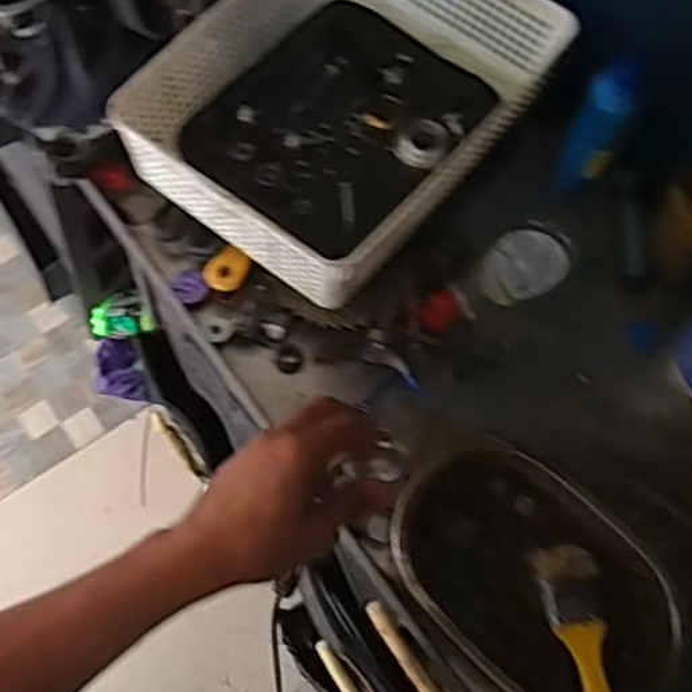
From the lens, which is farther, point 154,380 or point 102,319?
point 102,319

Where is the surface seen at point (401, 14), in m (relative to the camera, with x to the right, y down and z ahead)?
(0.053, -0.332, 0.771)

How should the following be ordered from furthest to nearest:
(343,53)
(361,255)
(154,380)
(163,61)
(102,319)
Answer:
(102,319)
(154,380)
(343,53)
(163,61)
(361,255)

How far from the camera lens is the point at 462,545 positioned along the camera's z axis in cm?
58.7

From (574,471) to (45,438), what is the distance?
43.41 inches

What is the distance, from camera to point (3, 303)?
154.7cm

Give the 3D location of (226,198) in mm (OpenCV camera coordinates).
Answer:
(-93, -113, 575)

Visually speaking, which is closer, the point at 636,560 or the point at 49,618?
the point at 49,618

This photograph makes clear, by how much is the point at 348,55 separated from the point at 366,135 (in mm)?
84

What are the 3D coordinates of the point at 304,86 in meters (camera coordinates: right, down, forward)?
(-0.039, -0.236, 0.694)

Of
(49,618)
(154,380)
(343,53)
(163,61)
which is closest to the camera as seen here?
(49,618)

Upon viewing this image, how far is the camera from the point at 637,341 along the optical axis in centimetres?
70.6

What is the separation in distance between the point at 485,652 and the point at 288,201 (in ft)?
1.27

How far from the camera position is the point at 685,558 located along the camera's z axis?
617 millimetres

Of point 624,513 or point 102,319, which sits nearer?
point 624,513

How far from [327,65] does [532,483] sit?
41.0 centimetres

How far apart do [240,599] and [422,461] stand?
81.3 cm

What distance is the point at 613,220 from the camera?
2.354 feet

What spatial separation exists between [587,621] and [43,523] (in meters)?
1.12

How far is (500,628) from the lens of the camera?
0.57m

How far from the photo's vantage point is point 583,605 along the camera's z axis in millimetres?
561

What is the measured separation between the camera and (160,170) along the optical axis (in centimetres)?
60.4

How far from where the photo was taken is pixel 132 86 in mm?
600
